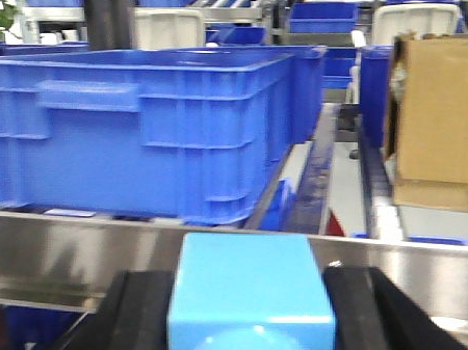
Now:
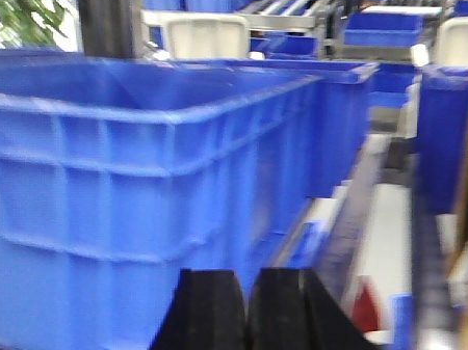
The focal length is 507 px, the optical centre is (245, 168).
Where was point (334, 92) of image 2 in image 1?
[302, 65]
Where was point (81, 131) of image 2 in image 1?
[192, 79]
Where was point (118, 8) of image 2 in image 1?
[119, 9]
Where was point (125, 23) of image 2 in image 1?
[122, 18]
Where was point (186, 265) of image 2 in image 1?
[243, 154]
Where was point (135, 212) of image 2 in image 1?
[221, 121]
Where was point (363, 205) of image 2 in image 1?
[327, 142]
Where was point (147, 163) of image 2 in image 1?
[228, 93]
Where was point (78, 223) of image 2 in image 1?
[189, 130]
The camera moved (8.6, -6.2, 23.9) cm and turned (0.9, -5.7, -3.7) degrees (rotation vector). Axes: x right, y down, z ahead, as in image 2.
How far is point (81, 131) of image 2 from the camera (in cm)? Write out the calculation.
Same point in image 1: (192, 79)
Lens distortion: small
With the camera's turn undone = (192, 79) rotated by (-0.9, 5.7, 3.7) degrees = (248, 86)
Shift in x = 248 − 81 = 167 px
Pixels from centre = 248 − 245 = 3 px
Depth = (focal length × move right − pixels from centre × move ahead) / shift = (507 × 8.6 − 3 × 23.9) / 167 = (4360.2 − 71.7) / 167 = 4288.5 / 167 = 25.7 cm
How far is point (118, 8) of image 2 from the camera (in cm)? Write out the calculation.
Same point in image 1: (119, 9)
Lens distortion: small
With the camera's turn undone = (119, 9) rotated by (-0.9, 5.7, 3.7) degrees = (182, 15)
Shift in x = 182 − 118 = 64 px
Pixels from centre = 182 − 245 = -63 px
Depth = (focal length × move right − pixels from centre × move ahead) / shift = (507 × 8.6 − (-63) × 23.9) / 64 = (4360.2 − (-1505.7)) / 64 = 5865.9 / 64 = 91.7 cm
